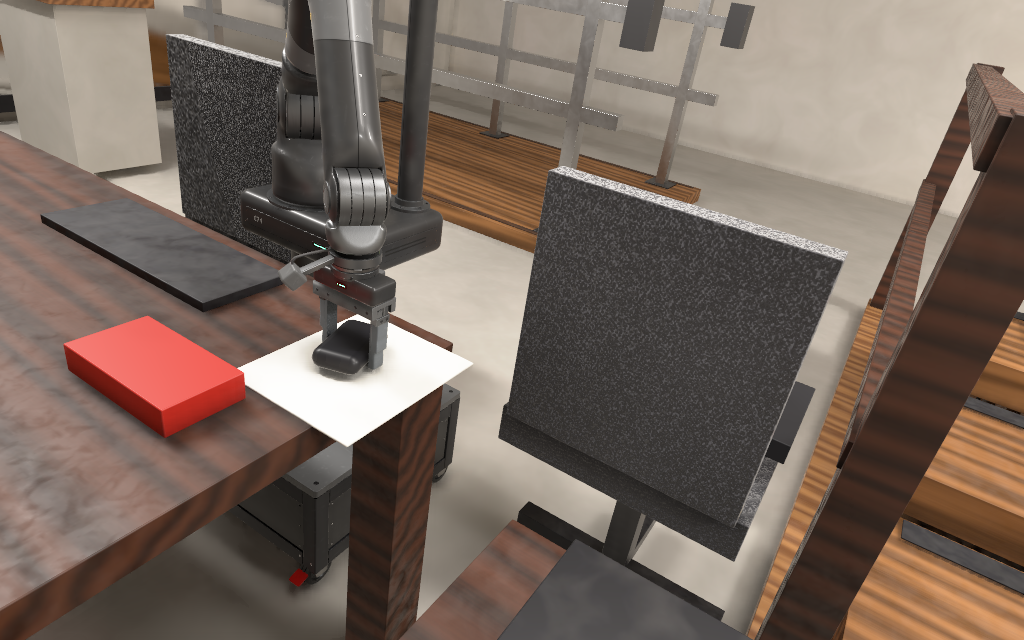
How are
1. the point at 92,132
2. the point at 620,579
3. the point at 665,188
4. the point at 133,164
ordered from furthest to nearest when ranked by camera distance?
the point at 665,188 > the point at 133,164 > the point at 92,132 > the point at 620,579

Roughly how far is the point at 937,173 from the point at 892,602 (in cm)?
224.7

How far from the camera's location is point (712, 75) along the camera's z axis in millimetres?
6173

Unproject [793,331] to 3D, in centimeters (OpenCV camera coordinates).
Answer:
(38.6, 1.6, 90.4)

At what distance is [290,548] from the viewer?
1.468m

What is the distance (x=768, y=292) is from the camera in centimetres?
90.5

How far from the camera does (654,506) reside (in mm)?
1153

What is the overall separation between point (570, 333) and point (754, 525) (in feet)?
3.689

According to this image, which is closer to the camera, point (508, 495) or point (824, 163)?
point (508, 495)

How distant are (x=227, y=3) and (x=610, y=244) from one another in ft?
16.799

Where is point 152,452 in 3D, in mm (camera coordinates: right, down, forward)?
(-398, 147, 730)

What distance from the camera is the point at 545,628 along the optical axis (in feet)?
1.608

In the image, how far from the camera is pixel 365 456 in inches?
42.81

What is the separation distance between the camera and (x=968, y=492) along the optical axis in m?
1.639

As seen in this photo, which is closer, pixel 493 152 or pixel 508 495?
pixel 508 495

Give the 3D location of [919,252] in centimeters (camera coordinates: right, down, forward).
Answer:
(124.2, -20.6, 200.9)

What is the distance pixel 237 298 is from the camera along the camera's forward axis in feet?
3.443

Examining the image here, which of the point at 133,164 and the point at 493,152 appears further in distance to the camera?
the point at 493,152

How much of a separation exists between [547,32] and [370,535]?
6696 millimetres

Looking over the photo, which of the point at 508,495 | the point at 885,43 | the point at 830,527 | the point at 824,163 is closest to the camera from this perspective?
the point at 830,527

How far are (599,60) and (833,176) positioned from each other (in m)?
2.534

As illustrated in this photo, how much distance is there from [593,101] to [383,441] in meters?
6.420

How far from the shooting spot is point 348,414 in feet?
2.731
